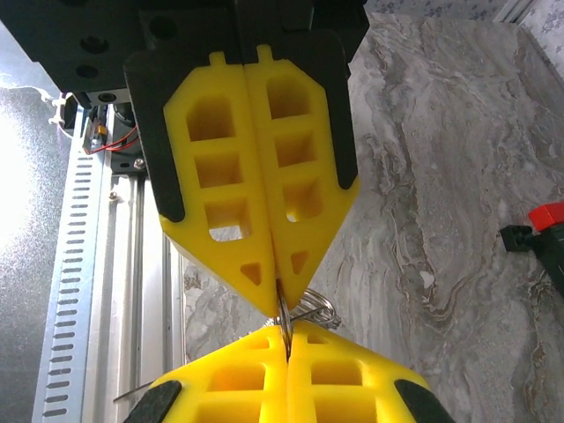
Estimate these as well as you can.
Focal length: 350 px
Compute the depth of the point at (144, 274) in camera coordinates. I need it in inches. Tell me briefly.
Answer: Somewhere near 14.6 in.
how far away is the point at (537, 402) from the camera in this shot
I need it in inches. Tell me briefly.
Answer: 14.9 in or so.
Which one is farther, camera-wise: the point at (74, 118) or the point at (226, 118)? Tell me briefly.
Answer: The point at (74, 118) is further away.
